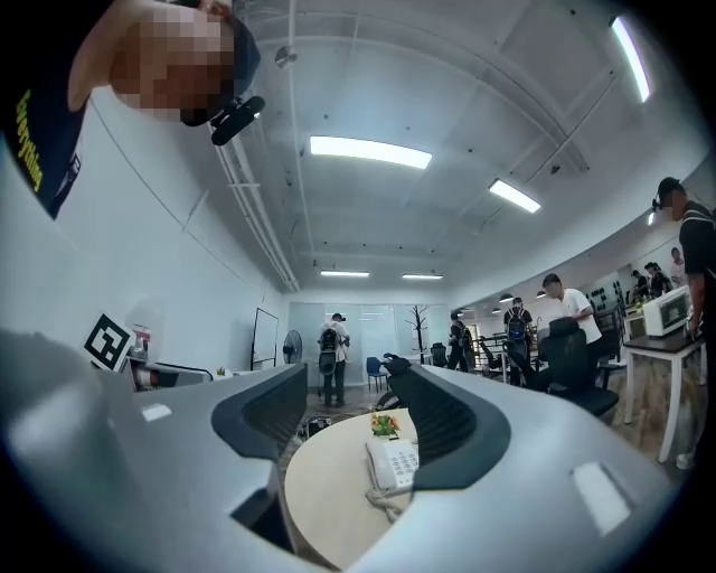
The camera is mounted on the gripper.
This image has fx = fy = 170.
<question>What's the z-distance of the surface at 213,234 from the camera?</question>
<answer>I'd say 1780 millimeters.</answer>
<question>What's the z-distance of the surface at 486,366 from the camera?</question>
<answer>I'd say 3581 millimeters.</answer>
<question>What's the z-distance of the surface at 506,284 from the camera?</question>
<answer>I'd say 3438 millimeters.</answer>
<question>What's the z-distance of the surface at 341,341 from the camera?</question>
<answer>I'd say 3168 millimeters.</answer>
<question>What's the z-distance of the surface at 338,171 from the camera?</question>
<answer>I'd say 2502 millimeters.</answer>
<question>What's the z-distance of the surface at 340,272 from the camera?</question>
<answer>I'd say 4184 millimeters.</answer>
